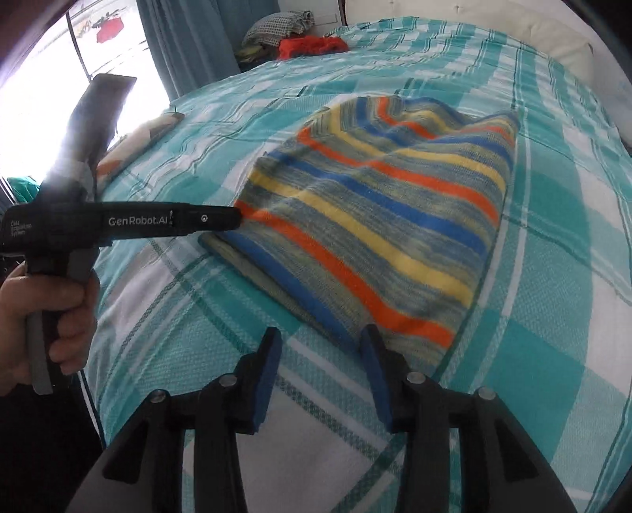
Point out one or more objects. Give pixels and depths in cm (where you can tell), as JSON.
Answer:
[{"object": "cream headboard", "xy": [553, 43]}, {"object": "garment", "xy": [379, 229], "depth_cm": 13.4}]

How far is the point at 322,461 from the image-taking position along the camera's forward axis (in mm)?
76

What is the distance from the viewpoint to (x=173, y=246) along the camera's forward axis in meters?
0.169

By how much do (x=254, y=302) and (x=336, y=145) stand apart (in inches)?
5.82

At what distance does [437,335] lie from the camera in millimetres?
97

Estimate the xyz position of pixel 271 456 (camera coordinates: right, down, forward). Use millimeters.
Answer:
(-20, 79, 79)

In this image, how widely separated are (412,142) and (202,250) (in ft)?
0.620

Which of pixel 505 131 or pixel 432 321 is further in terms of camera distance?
pixel 505 131

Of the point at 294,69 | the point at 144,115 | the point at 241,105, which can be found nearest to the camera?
the point at 241,105

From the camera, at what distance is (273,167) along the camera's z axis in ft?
0.601

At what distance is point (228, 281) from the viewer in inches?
5.43

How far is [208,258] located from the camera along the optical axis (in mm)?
152

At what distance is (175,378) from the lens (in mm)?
106

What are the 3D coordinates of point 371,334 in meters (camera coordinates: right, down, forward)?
(0.022, 0.028, 0.100)

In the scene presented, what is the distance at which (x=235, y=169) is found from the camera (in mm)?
215

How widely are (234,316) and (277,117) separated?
0.896 ft

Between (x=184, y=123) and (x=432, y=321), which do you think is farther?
(x=184, y=123)
